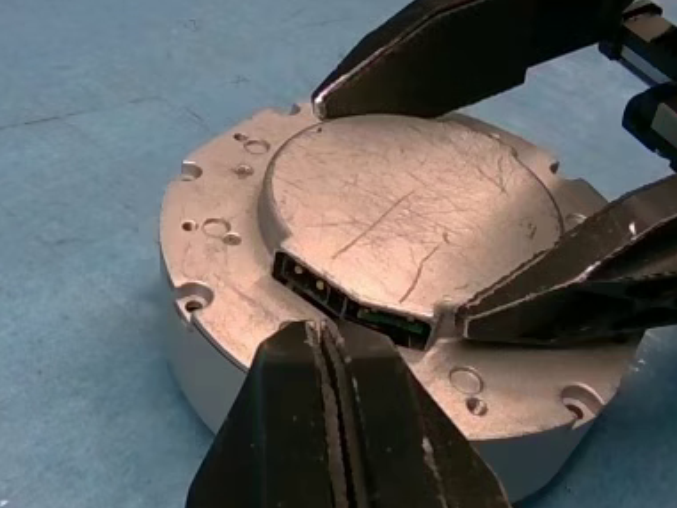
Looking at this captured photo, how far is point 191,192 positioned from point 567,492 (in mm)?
90

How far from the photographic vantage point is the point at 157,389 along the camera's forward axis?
133mm

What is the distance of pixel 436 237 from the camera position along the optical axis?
0.414ft

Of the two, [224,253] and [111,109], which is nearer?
[224,253]

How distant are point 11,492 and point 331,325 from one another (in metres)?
0.063

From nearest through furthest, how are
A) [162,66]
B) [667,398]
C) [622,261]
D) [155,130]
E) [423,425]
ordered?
[423,425] < [622,261] < [667,398] < [155,130] < [162,66]

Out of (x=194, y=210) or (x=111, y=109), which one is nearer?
(x=194, y=210)

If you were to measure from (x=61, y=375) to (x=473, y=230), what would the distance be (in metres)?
0.082

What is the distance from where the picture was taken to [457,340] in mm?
117

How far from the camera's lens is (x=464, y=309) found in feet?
0.370

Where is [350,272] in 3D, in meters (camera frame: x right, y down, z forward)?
(0.002, 0.003, 0.117)

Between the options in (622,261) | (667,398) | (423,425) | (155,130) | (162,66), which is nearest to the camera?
(423,425)

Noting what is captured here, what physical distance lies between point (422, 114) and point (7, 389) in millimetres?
100

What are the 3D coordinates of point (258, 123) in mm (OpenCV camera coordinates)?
(-17, -28, 150)

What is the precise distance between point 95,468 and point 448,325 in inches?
2.55

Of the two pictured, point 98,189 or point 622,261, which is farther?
point 98,189

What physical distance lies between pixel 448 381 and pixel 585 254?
0.091 feet

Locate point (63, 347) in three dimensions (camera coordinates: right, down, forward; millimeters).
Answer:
(-55, 19, 134)

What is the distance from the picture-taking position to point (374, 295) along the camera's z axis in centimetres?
11.4

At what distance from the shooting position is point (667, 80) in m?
0.157

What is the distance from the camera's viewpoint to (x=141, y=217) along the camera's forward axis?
16.8cm

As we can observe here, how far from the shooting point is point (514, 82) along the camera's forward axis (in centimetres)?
16.1

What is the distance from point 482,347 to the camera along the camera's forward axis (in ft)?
0.384
